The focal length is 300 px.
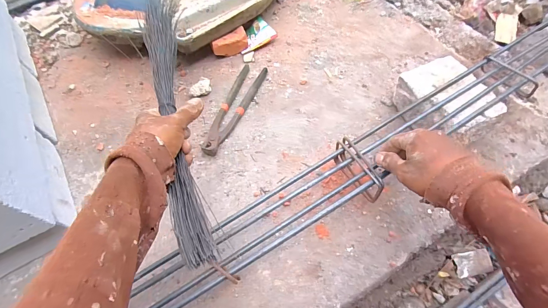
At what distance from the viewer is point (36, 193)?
40.4 cm

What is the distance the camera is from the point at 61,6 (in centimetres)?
78.5

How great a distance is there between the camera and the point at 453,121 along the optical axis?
1.490ft

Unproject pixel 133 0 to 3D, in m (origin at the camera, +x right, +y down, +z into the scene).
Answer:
(-0.290, -0.317, 0.617)

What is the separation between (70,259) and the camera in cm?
22.4

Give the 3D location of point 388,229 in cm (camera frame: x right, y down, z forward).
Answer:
(17.1, 11.3, 44.6)

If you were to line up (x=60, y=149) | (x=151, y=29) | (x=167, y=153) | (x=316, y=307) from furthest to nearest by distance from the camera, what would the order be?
(x=60, y=149) → (x=151, y=29) → (x=316, y=307) → (x=167, y=153)

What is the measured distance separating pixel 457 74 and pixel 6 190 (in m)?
0.655

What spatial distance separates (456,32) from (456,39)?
0.079ft

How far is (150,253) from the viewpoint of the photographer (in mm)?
446

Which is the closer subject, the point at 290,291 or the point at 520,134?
the point at 290,291

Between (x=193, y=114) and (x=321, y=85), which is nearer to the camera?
(x=193, y=114)

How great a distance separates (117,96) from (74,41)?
239 millimetres

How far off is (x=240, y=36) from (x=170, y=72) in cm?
27.5

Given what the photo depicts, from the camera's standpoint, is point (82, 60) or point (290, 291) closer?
point (290, 291)

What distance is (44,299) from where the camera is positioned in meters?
0.202

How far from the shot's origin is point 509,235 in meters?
0.263

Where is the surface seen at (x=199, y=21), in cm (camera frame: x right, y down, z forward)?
(-15.9, -28.5, 63.9)

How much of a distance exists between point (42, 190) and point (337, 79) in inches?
20.97

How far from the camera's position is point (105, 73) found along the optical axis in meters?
0.675

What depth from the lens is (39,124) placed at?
561mm

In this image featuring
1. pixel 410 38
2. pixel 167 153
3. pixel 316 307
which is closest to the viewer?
pixel 167 153

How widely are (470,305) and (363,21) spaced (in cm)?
61.4
